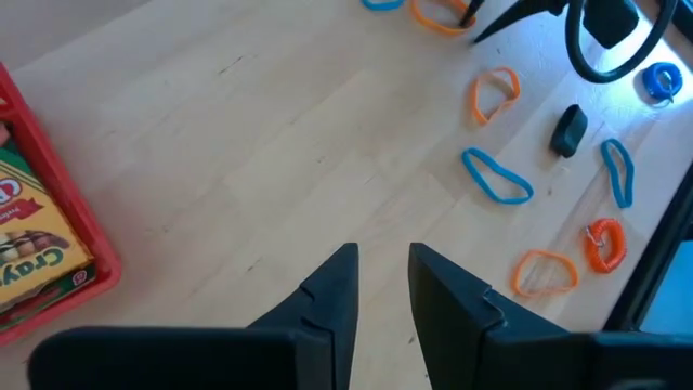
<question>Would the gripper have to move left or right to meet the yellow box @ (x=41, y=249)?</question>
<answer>Left</answer>
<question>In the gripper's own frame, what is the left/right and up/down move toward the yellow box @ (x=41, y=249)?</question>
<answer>7.1 in to the left, 1.4 in down</answer>
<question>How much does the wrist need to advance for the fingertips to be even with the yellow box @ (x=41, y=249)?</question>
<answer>2.9 in</answer>
